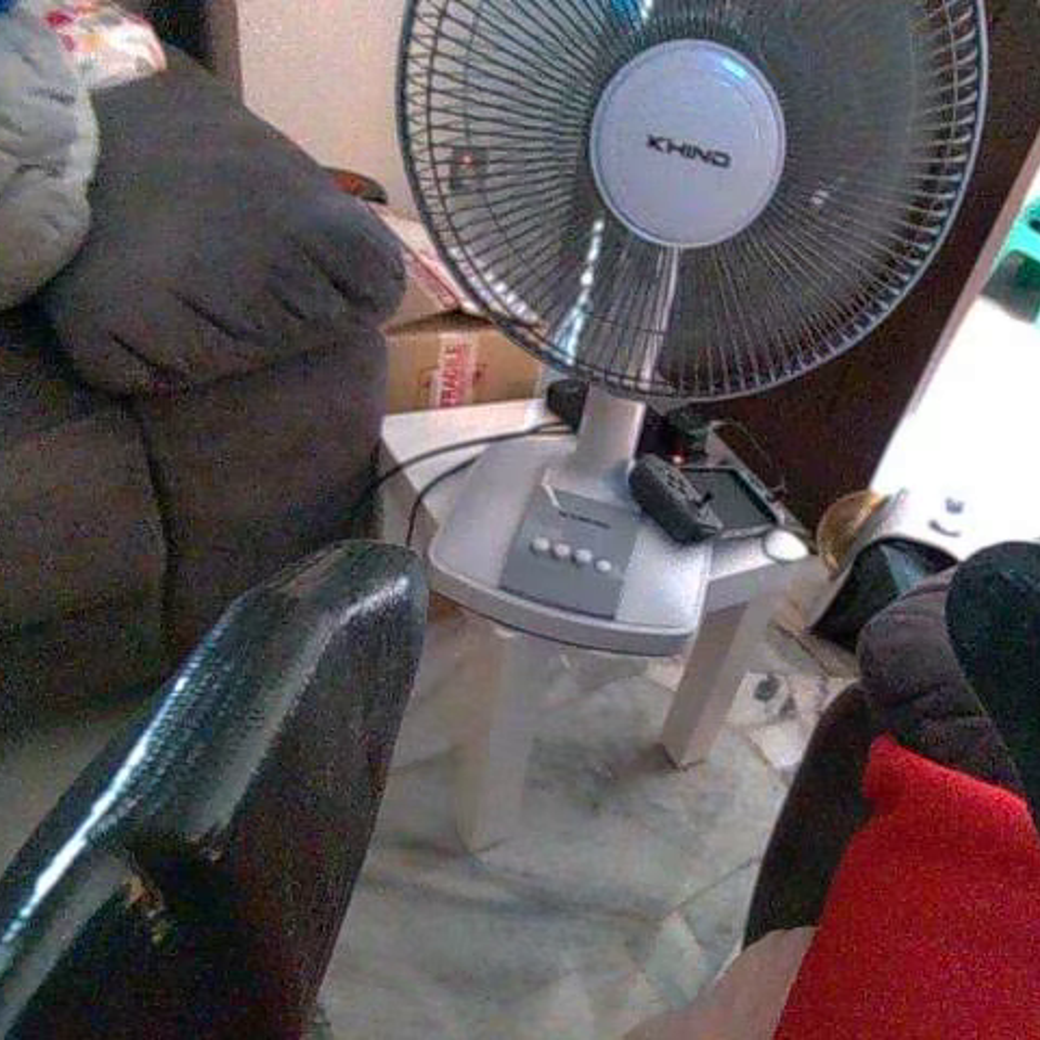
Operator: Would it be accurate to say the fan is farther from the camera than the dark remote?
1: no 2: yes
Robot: 1
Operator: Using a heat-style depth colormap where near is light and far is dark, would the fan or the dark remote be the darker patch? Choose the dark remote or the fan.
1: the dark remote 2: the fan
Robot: 1
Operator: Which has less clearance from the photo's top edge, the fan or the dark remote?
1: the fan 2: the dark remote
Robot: 1
